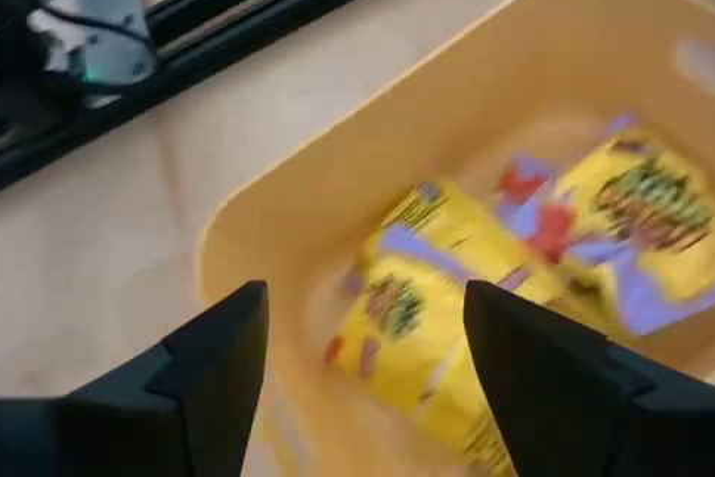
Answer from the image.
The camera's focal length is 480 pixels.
- Aligning with the yellow bin near (573, 58). Lateral correction? Vertical correction?
- Right: 3.9 inches, then up: 1.8 inches.
- How far ahead along the tool axis is the yellow bin near (573, 58) from the TCP?
- 4.8 inches.
